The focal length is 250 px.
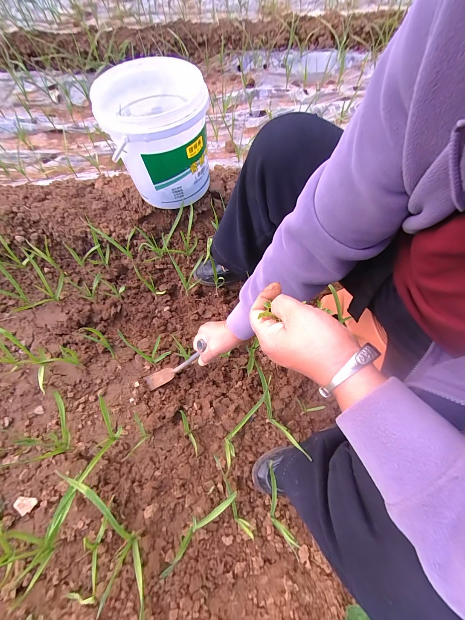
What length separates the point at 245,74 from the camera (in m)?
1.424

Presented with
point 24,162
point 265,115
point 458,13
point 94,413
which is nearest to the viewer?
point 458,13

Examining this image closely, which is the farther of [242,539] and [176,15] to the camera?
[176,15]

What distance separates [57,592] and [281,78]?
2154 mm

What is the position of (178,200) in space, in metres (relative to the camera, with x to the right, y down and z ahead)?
(-0.158, -0.323, 0.747)

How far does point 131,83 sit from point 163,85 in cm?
8.7

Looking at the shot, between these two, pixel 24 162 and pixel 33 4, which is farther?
pixel 33 4

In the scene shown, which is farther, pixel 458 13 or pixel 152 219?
pixel 152 219

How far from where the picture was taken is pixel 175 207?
772 millimetres

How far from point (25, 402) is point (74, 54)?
5.603ft

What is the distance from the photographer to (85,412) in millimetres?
657

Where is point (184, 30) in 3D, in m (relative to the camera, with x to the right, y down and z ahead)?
(-0.272, -1.586, 1.441)

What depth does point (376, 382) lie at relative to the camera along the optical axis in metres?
0.193

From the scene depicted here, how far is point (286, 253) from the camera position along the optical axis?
1.180ft

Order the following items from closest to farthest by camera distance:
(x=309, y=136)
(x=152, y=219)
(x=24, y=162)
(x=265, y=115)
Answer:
(x=309, y=136) < (x=152, y=219) < (x=24, y=162) < (x=265, y=115)

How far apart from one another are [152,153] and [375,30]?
1.849m

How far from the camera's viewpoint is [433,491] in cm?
15.5

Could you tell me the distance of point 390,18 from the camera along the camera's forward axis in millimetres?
1479

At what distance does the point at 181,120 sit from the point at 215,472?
808 millimetres

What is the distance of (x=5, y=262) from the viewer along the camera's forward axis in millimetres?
810

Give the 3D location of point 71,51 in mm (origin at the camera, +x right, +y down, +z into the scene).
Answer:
(-827, -1327, 1305)

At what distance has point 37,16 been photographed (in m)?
1.651

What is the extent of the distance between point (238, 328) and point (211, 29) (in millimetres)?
1953
